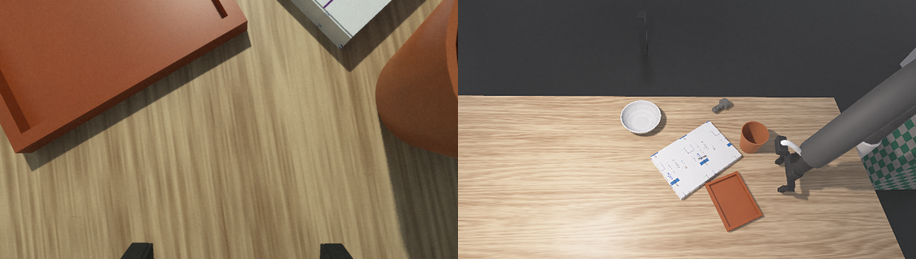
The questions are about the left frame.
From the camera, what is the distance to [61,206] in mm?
181

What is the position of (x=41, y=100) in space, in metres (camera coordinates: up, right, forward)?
(0.017, -0.110, 0.182)

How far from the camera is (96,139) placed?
0.599 feet

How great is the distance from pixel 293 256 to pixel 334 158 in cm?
5.9

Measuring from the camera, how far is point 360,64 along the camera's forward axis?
0.179m

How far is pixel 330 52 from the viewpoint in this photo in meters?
0.180

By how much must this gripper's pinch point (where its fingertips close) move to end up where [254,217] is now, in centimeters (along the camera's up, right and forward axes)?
(1.4, 1.1, 2.3)

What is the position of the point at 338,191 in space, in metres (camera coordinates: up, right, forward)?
(-0.035, 0.061, 0.175)

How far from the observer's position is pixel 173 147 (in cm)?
18.0

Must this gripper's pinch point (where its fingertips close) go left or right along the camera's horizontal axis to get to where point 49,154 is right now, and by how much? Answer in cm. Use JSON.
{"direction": "left", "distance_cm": 11.0}

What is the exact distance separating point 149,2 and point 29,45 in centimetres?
7.6

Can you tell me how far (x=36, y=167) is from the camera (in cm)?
18.3

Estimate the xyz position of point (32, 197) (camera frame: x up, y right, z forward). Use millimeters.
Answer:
(-40, -115, 182)

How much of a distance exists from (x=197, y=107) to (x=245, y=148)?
0.037m

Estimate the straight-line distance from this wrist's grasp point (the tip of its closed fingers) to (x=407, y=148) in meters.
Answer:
0.112

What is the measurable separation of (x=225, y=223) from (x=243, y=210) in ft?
0.042

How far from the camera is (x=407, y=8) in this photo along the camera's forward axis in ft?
0.590

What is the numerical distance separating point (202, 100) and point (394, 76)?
100mm

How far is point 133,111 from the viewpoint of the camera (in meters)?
0.183

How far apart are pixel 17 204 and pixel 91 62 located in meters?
0.093

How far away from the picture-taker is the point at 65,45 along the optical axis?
184 mm
